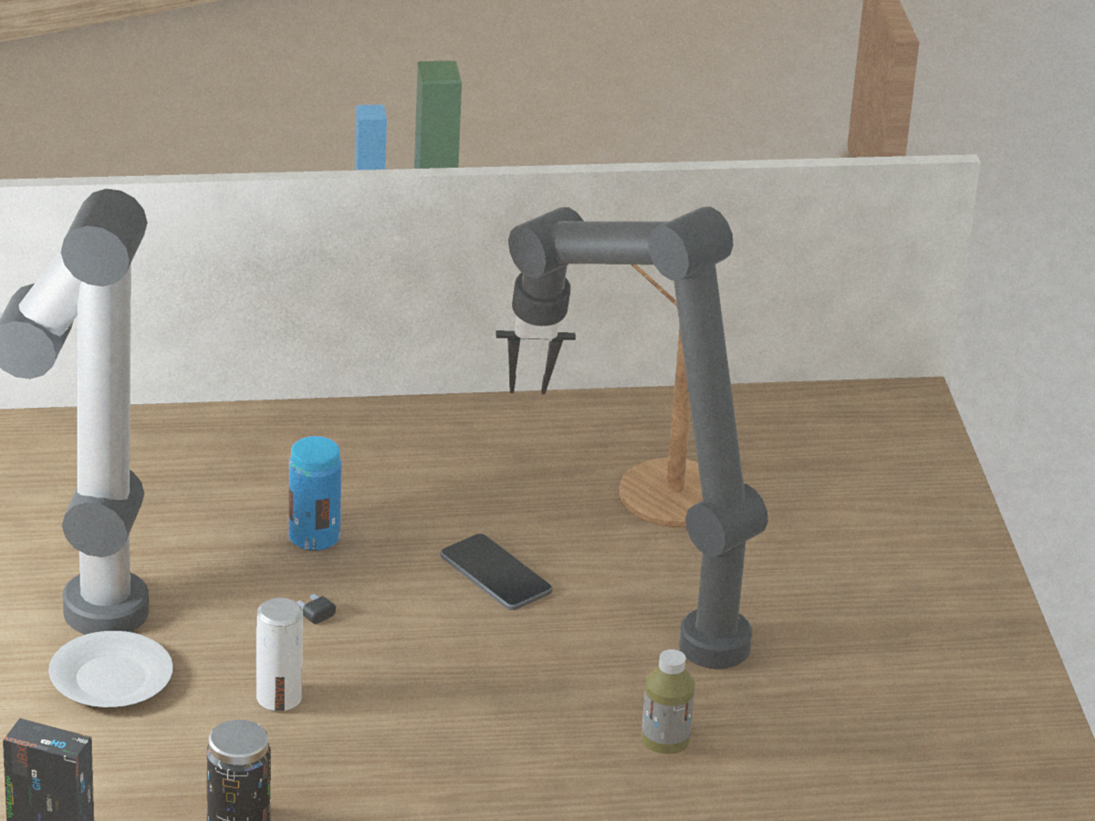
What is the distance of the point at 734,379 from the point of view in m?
4.775

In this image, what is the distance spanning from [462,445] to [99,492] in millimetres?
635

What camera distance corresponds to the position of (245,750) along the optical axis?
12.735ft

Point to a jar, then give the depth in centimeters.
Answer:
(315, 493), 435.6 centimeters

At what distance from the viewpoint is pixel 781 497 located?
4.558 meters

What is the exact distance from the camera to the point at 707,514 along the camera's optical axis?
13.585 feet

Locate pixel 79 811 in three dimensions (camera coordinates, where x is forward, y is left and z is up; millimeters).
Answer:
(3819, 508, -436)

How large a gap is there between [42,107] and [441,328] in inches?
96.82

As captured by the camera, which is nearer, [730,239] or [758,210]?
[730,239]

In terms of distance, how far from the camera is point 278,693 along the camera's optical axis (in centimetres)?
412.1

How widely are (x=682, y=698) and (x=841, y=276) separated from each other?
2.792ft

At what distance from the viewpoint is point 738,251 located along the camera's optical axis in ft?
15.290

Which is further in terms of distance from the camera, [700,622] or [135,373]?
[135,373]

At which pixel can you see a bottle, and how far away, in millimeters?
(668, 705), 4071 millimeters

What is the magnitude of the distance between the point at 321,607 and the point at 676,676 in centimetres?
48.1

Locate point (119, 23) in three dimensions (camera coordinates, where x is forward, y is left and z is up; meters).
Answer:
(7.227, 0.881, 0.796)

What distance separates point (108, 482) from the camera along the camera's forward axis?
4138 millimetres

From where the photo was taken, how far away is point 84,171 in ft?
22.047

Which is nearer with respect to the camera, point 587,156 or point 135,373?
point 135,373
